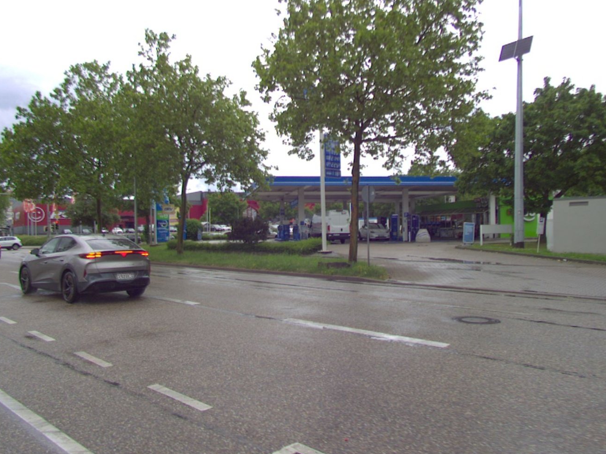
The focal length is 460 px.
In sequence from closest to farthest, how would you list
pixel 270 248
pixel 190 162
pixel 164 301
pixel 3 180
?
pixel 164 301
pixel 190 162
pixel 270 248
pixel 3 180

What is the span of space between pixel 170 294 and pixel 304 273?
6.44 meters

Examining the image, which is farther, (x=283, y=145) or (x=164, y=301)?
(x=283, y=145)

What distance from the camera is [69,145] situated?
99.9ft

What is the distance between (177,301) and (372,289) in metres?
5.57

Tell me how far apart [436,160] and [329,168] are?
9293 millimetres

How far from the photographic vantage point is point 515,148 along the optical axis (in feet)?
91.0

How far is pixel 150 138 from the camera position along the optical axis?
74.3 feet

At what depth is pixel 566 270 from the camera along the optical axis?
1642 centimetres

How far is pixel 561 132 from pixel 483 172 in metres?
6.08

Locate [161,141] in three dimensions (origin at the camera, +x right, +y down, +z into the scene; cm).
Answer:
(-749, -438, 2440)

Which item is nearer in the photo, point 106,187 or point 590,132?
point 590,132

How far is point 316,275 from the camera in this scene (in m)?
17.1

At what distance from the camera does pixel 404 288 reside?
1394cm

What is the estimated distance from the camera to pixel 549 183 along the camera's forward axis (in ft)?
94.0

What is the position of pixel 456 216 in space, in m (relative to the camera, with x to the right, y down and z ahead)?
(14.95, -0.98, 45.61)

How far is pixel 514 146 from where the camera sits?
90.9ft

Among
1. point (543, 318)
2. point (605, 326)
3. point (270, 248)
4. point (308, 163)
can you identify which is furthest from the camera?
point (270, 248)

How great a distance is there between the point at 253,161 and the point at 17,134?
16.1 meters

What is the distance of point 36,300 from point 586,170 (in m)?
27.1

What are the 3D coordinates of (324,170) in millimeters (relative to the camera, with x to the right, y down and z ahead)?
(1184, -3036, 25801)

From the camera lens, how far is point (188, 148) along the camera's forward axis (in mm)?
28915

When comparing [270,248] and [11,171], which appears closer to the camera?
[270,248]
